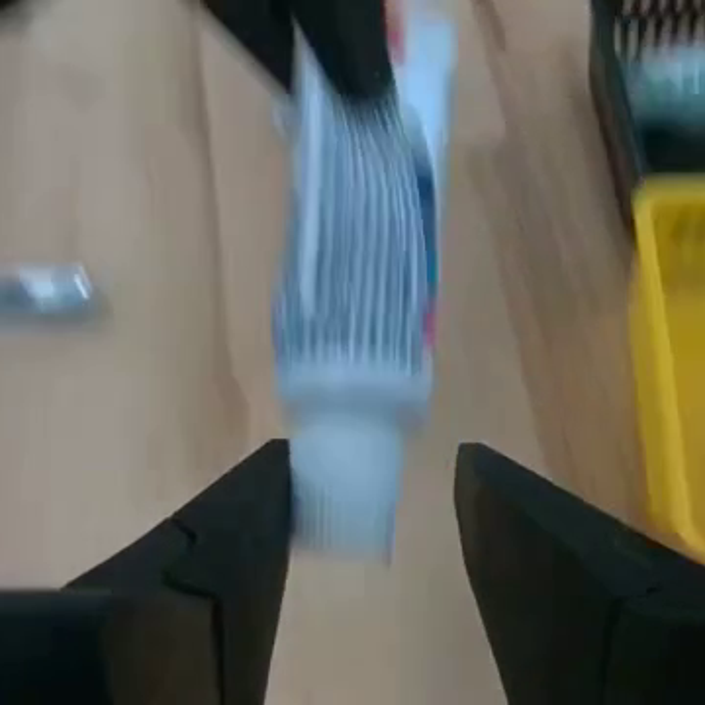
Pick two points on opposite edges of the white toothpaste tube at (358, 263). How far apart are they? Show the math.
Actual span ≈ 7.1 cm
Opposite edges: (338, 553), (370, 104)
Apparent span = sqrt((370 - 338)^2 + (553 - 104)^2) = 450 px
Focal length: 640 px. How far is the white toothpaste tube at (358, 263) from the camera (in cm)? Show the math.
Distance = focal length * actual span / apparent span = 640 * 7.1 / 450 = 10.1 cm
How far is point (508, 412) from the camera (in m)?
0.232
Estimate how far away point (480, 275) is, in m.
0.252
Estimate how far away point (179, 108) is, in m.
0.298
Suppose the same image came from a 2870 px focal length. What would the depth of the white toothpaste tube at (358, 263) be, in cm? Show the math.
Distance = focal length * actual span / apparent span = 2870 * 7.1 / 450 = 45.3 cm
